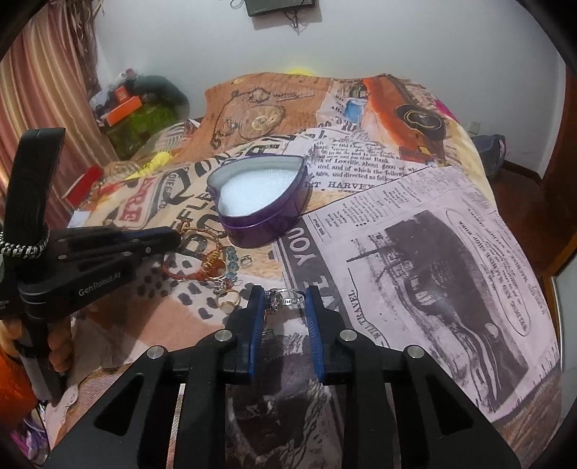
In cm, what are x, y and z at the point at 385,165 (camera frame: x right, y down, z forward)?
(12.0, -8.4, 22.8)

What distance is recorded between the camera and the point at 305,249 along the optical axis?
0.561 feet

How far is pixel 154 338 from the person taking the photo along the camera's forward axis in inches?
4.86

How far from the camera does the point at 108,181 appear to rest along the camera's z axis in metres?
0.759

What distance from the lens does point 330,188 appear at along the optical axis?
0.723 feet

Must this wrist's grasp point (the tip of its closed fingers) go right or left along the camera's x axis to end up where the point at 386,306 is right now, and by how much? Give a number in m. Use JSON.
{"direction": "right", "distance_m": 0.067}

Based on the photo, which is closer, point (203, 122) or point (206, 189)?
point (206, 189)

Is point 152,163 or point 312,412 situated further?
point 152,163

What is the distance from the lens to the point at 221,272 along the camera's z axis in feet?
0.564

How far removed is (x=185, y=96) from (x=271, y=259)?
70.44 inches

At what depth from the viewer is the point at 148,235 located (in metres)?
0.158

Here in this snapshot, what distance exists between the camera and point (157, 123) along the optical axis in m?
1.317

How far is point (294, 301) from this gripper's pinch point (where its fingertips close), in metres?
0.010

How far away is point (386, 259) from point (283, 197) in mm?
93

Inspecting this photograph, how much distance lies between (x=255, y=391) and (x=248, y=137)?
1.755 ft

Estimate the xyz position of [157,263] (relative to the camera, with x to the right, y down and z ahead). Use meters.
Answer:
(-0.112, 0.022, 0.179)

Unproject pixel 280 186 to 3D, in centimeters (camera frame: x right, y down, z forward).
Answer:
(-0.1, -4.8, 20.3)

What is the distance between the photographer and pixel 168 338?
0.123 m

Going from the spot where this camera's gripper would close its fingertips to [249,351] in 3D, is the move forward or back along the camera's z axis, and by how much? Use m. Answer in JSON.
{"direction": "back", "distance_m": 0.058}

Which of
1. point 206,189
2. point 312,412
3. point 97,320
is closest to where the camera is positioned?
point 312,412

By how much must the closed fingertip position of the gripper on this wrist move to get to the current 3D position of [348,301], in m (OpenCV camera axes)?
(0.043, 0.004, 0.006)

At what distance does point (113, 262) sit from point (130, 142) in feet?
5.631

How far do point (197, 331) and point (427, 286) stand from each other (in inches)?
6.25

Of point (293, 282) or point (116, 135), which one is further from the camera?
point (116, 135)

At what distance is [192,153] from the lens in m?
0.550

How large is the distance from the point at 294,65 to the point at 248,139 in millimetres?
1017

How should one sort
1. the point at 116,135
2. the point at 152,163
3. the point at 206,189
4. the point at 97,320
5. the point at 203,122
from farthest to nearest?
the point at 116,135 > the point at 203,122 > the point at 152,163 > the point at 206,189 > the point at 97,320
